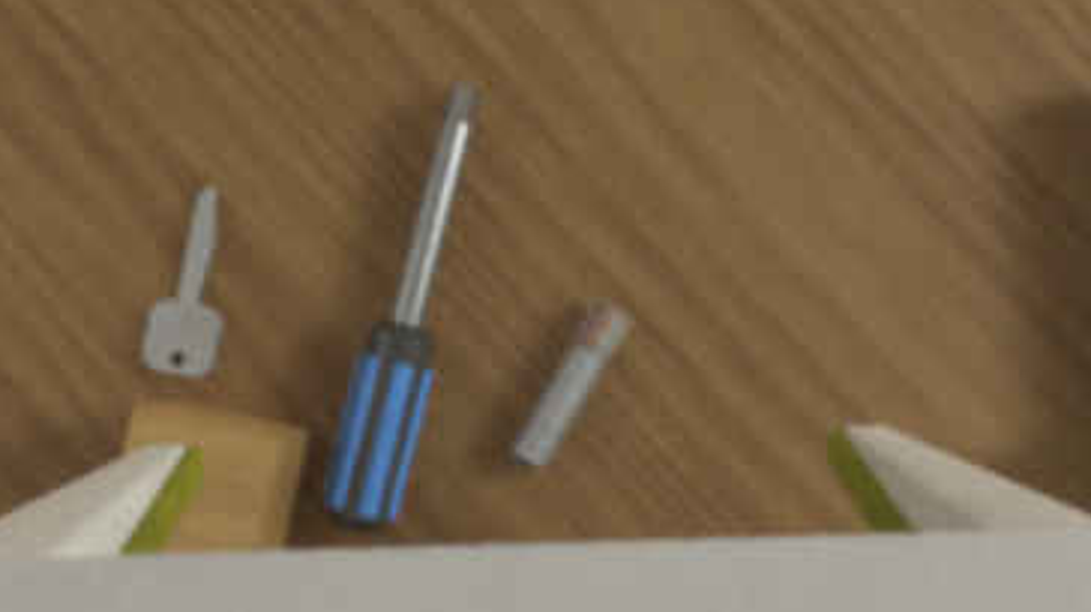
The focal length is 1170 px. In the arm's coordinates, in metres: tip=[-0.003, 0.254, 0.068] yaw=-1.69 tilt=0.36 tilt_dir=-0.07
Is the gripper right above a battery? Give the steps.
Battery: at (570, 385)
Spot straight below the gripper: (525, 423)
Offset right in the image ≈ 0.012 m
Offset up in the image ≈ 0.009 m
Image right, in the arm's axes = (cos(yaw), sin(yaw)) = (cos(-1.69), sin(-1.69)) = (-0.119, -0.993)
Image up, in the arm's axes = (-sin(yaw), cos(yaw)) = (0.993, -0.119)
Move = offset right × image right + offset up × image up = 0.012 × (-0.119, -0.993) + 0.009 × (0.993, -0.119) = (0.008, -0.013) m
New position = tip + move = (-0.003, 0.254) + (0.008, -0.013) = (0.005, 0.241) m
Length of the move = √(0.008² + (-0.013)²) = 0.015 m
Lined up (within 0.02 m)? 0.015 < 0.02, so yes
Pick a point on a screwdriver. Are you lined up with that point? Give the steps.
Screwdriver: at (400, 349)
Spot straight below the gripper: (525, 423)
Offset right in the image ≈ -0.029 m
Offset up in the image ≈ 0.019 m
Image right, in the arm's axes = (cos(yaw), sin(yaw)) = (cos(-1.69), sin(-1.69)) = (-0.119, -0.993)
Image up, in the arm's axes = (-sin(yaw), cos(yaw)) = (0.993, -0.119)
Move = offset right × image right + offset up × image up = -0.029 × (-0.119, -0.993) + 0.019 × (0.993, -0.119) = (0.022, 0.027) m
New position = tip + move = (-0.003, 0.254) + (0.022, 0.027) = (0.019, 0.281) m
Length of the move = √(0.022² + 0.027²) = 0.035 m
Lined up (within 0.02 m)? 0.035 ≥ 0.02, so no
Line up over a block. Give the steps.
Block: at (235, 475)
Spot straight below the gripper: (525, 423)
Offset right in the image ≈ -0.065 m
Offset up in the image ≈ -0.010 m
Image right, in the arm's axes = (cos(yaw), sin(yaw)) = (cos(-1.69), sin(-1.69)) = (-0.119, -0.993)
Image up, in the arm's axes = (-sin(yaw), cos(yaw)) = (0.993, -0.119)
Move = offset right × image right + offset up × image up = -0.065 × (-0.119, -0.993) + (-0.010) × (0.993, -0.119) = (-0.002, 0.066) m
New position = tip + move = (-0.003, 0.254) + (-0.002, 0.066) = (-0.005, 0.320) m
Length of the move = √((-0.002)² + 0.066²) = 0.066 m
Lined up to begin with (within 0.02 m)? 0.066 ≥ 0.02, so no
